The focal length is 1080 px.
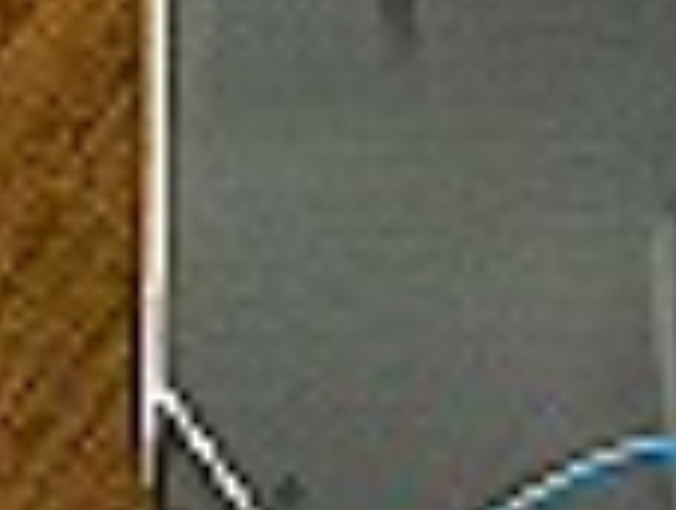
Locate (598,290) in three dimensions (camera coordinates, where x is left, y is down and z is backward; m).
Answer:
(-0.104, 0.015, -0.422)

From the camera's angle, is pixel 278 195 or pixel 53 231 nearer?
pixel 278 195

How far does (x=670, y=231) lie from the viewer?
1.391ft

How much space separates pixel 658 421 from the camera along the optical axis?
411 millimetres

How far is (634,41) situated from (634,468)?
177mm

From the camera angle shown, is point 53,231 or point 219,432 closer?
point 219,432

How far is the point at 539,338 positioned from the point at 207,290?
0.128 meters

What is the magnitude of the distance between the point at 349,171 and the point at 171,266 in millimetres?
75

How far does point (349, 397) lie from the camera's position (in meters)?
0.425

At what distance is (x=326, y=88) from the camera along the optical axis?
440 millimetres

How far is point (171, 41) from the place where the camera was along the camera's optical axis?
1.448 feet

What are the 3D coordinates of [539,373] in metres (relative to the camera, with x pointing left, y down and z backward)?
(-0.079, 0.047, -0.420)

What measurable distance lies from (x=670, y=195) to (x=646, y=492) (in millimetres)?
119

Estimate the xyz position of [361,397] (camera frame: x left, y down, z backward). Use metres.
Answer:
(-0.011, 0.054, -0.425)

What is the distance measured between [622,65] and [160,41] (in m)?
0.186

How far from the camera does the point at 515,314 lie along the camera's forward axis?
1.392 ft

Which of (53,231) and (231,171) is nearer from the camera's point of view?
(231,171)

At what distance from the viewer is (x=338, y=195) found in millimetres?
435

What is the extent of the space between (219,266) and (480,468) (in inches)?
4.97

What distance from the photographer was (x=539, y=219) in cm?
42.9

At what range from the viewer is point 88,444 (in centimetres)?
72.0
